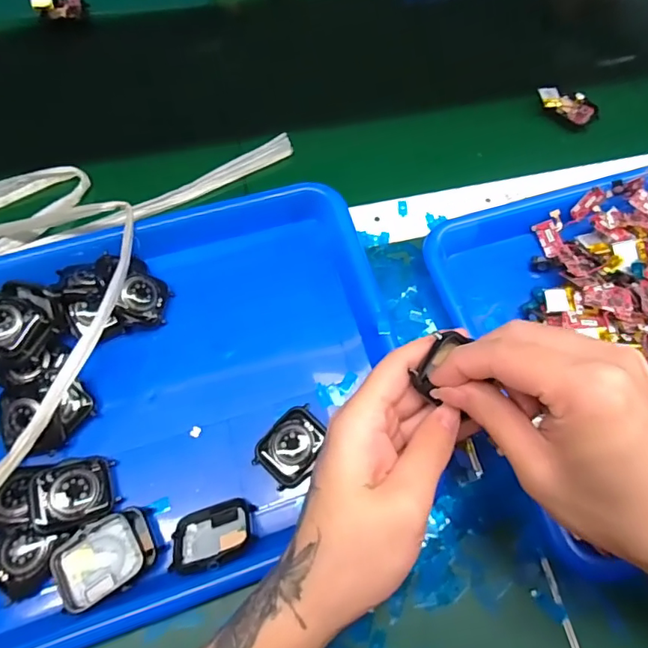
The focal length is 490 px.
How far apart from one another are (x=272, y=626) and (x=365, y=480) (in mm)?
69

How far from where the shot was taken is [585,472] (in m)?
0.198

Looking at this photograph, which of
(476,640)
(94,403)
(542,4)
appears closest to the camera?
(476,640)

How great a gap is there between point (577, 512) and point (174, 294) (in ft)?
0.954

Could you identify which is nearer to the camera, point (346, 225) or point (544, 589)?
point (544, 589)

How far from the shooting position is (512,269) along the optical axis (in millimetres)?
376

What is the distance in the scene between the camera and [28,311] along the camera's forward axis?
0.342 m

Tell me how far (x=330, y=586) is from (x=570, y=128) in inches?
17.28

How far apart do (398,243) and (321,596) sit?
0.256m

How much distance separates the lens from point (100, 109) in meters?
0.966

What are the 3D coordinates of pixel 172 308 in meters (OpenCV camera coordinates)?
(-0.110, -0.014, 0.372)

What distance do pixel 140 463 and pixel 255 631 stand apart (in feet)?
0.482

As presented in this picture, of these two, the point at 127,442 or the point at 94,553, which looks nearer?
the point at 94,553

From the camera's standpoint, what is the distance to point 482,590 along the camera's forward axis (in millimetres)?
307

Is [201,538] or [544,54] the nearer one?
[201,538]

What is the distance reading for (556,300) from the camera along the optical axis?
34.5 cm

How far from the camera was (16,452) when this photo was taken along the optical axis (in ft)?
0.961

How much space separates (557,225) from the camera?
37.6 cm

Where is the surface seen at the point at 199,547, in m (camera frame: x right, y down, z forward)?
(-0.070, 0.127, 0.307)

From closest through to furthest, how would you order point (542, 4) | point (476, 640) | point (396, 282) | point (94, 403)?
point (476, 640) < point (94, 403) < point (396, 282) < point (542, 4)

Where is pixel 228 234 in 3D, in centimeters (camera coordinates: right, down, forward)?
(-7.5, -7.2, 39.2)

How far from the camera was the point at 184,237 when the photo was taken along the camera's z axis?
387 millimetres

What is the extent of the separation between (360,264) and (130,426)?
0.622ft
